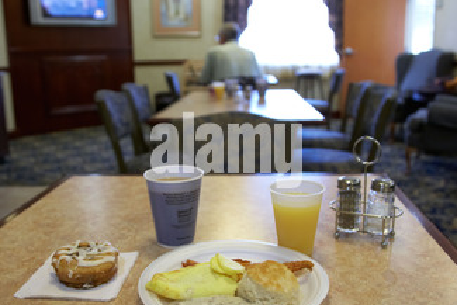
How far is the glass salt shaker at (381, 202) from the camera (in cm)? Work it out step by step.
Opposite edges: (381, 176), (381, 234)
True size ≈ 11.2 cm
Size in the image = 234 - 176 = 58 px
Focal length ≈ 480 px
Depth = focal length × true size / size in the image = 480 × 11.2 / 58 = 92.7 cm
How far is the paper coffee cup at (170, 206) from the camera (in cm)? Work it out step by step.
Opposite edges: (173, 165), (173, 247)
True size ≈ 14.7 cm
Size in the image = 247 - 165 = 82 px
Depth = focal length × true size / size in the image = 480 × 14.7 / 82 = 86.0 cm
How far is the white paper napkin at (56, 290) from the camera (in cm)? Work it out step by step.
Opposite edges: (14, 295), (138, 252)
True size ≈ 20.0 cm
Size in the image = √((138 - 14)² + (295 - 252)²) = 131 px
Depth = focal length × true size / size in the image = 480 × 20.0 / 131 = 73.3 cm
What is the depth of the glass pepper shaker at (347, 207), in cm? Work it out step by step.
Opposite edges: (349, 176), (348, 231)
True size ≈ 10.7 cm
Size in the image = √((349 - 348)² + (231 - 176)²) = 55 px
Depth = focal length × true size / size in the image = 480 × 10.7 / 55 = 93.4 cm
